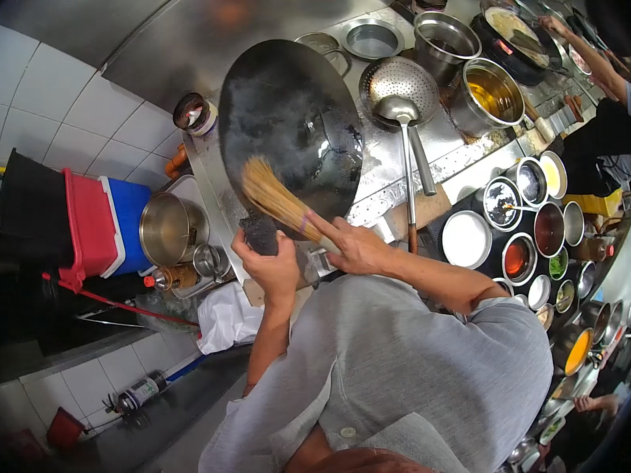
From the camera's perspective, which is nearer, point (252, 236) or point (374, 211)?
point (252, 236)

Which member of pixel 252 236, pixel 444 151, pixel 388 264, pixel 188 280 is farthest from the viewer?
pixel 188 280

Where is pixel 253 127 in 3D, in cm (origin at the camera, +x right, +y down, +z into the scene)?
(-12.6, -22.6, 45.3)

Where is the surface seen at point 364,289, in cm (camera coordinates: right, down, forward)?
(8.4, 9.2, 40.6)

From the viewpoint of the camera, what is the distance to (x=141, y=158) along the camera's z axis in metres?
0.997

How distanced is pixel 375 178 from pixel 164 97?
85.2 cm

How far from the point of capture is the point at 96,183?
28.39 inches

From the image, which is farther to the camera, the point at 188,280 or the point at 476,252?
the point at 188,280

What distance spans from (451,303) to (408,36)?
977 mm

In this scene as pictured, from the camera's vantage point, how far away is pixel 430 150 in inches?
27.50

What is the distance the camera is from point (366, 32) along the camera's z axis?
0.683 m

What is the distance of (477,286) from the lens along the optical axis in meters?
0.359

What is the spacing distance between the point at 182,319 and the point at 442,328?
1566mm

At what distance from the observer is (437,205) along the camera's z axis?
671 millimetres

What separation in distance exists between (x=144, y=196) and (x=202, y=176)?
48.4cm

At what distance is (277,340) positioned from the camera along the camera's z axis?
406mm

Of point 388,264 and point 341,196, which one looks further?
point 341,196

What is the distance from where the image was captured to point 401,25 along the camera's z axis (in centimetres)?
68.9

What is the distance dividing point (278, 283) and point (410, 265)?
8.91 inches

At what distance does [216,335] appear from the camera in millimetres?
1063

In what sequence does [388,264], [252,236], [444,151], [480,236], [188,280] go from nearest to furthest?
[252,236]
[388,264]
[480,236]
[444,151]
[188,280]

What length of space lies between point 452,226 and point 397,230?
165 millimetres

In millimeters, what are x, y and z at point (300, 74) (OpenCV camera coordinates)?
(-29, -378, 475)
